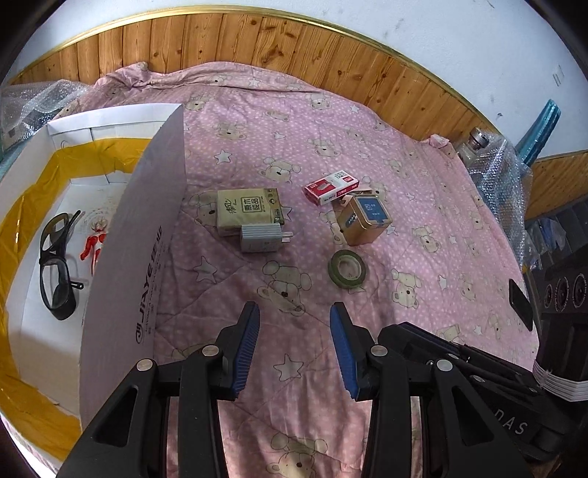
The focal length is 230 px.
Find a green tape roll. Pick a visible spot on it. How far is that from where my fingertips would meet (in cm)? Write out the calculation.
Where the fingertips would meet: pixel (293, 308), depth ≈ 13.1 cm
Green tape roll: pixel (346, 269), depth ≈ 27.1 cm
Forward = object depth - fingertip depth = 27.1 - 13.1 = 14.0 cm
Right of the fingertips ≈ 6.5 cm
Down from the fingertips ≈ -1.0 cm
Straight-line distance = √(forward² + right² + down²) = √(14.0² + 6.5² + (-1.0)²) = 15.5 cm
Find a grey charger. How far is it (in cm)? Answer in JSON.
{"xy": [261, 238], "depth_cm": 23.2}
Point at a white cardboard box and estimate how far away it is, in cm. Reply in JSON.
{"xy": [128, 264], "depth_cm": 12.1}
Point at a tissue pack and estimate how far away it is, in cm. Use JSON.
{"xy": [248, 210], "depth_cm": 24.6}
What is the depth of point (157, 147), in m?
0.145
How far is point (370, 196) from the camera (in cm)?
28.4
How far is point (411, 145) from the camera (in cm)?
53.7
